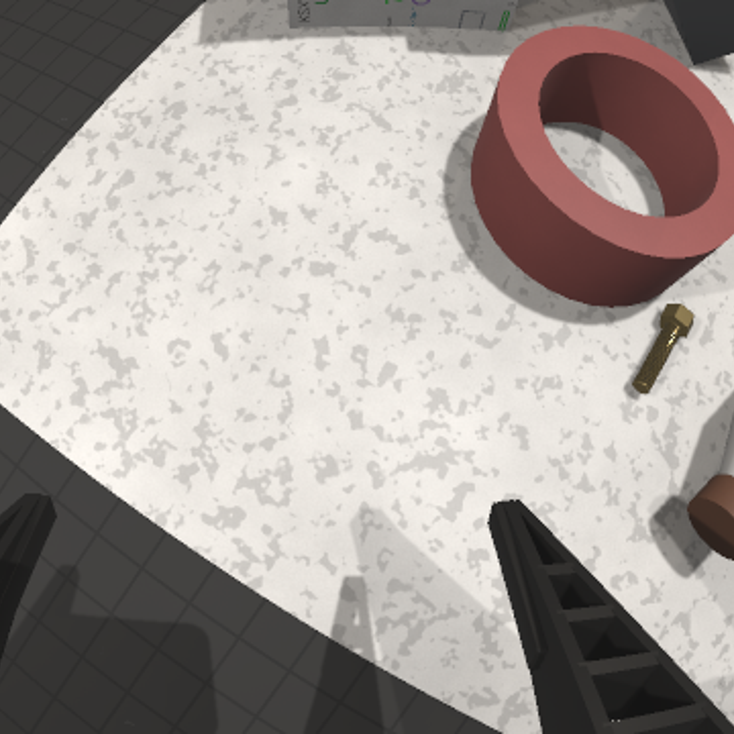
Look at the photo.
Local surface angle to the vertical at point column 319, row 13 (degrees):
0°
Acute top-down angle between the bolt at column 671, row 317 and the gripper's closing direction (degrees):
52°
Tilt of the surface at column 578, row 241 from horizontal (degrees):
90°
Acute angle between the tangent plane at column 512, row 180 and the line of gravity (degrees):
0°
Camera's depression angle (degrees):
74°
